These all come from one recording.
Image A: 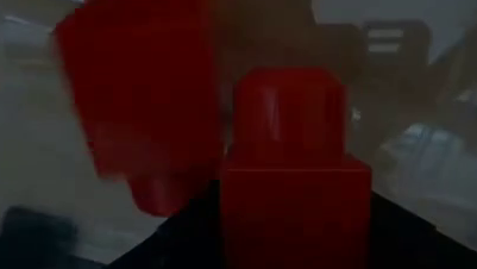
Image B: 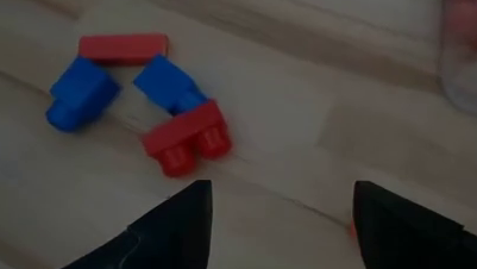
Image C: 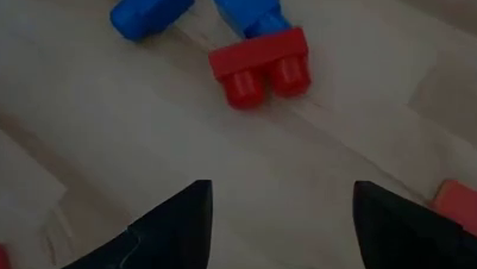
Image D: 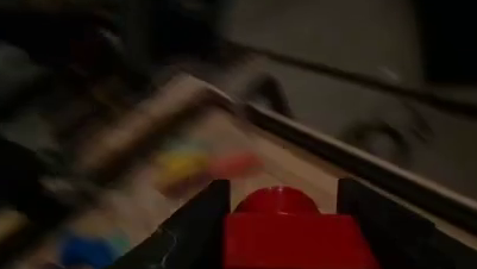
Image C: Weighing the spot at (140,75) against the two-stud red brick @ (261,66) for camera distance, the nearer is the two-stud red brick @ (261,66).
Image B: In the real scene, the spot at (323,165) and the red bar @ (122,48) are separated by 194 mm, point to point.
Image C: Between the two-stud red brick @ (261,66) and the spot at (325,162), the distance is 78 mm.
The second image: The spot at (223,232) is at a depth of 302 mm.
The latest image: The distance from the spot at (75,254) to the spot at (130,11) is 500 mm.
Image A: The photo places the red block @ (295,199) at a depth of 78 mm.
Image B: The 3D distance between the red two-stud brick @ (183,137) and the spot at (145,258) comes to 228 mm.
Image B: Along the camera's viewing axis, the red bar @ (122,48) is 332 mm out.
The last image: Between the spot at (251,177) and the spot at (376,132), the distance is 1337 mm.
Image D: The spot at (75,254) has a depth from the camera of 573 mm.
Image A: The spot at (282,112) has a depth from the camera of 84 mm.
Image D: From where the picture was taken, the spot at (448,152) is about 1536 mm away.
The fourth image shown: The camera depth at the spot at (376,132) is 1777 mm.
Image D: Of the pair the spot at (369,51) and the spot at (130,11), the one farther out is the spot at (369,51).
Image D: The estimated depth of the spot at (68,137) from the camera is 815 mm.
